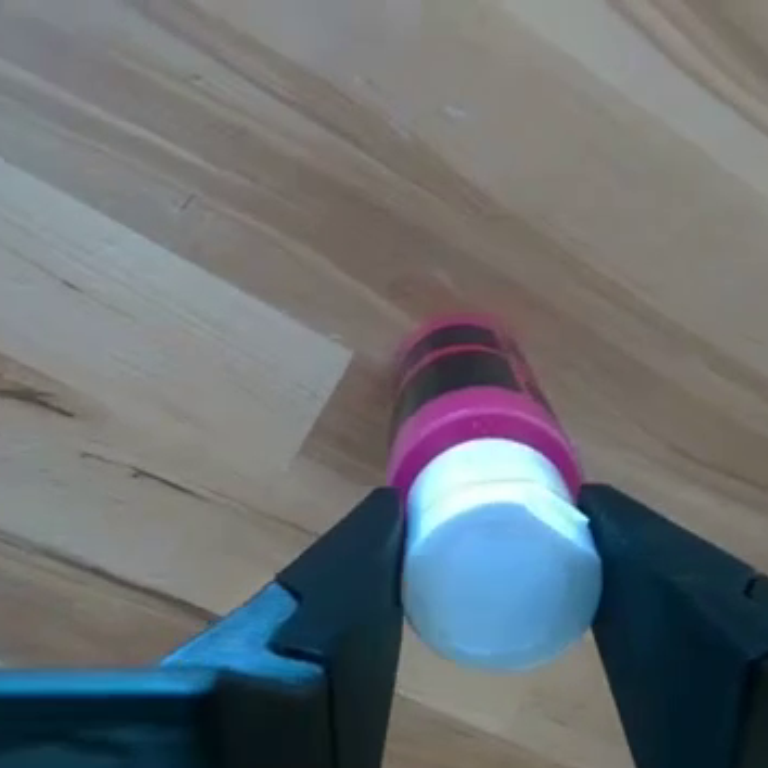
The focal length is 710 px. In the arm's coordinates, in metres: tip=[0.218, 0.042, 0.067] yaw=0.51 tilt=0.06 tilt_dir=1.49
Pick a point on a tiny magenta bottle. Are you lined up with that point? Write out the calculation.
Tiny magenta bottle: at (454, 402)
Spot straight below the gripper: (503, 509)
Offset right in the picture ~ -0.007 m
Offset up in the picture ~ 0.013 m
Picture right, in the arm's axes = (cos(yaw), sin(yaw)) = (cos(0.51), sin(0.51)) = (0.873, 0.488)
Picture up, in the arm's axes = (-sin(yaw), cos(yaw)) = (-0.488, 0.873)
Move = offset right * picture right + offset up * picture up = -0.007 * (0.873, 0.488) + 0.013 * (-0.488, 0.873) = (-0.012, 0.008) m
New position = tip + move = (0.218, 0.042) + (-0.012, 0.008) = (0.206, 0.050) m
Distance to move = sqrt((-0.012)**2 + 0.008**2) = 0.014 m
Lined up (within 0.02 m)? 0.014 < 0.02, so yes
